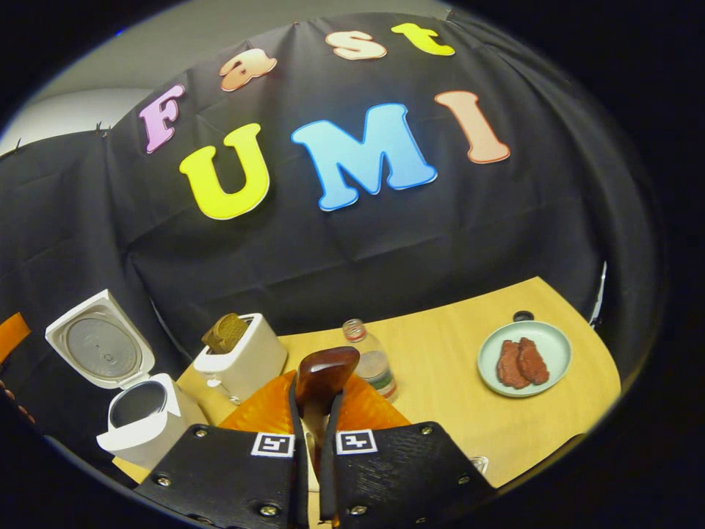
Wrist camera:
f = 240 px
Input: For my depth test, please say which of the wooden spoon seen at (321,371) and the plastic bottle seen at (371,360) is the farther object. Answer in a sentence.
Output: The plastic bottle is more distant.
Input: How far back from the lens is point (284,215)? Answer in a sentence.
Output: It's 686 millimeters away.
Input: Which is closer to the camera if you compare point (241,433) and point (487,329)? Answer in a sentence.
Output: The closer one is point (241,433).
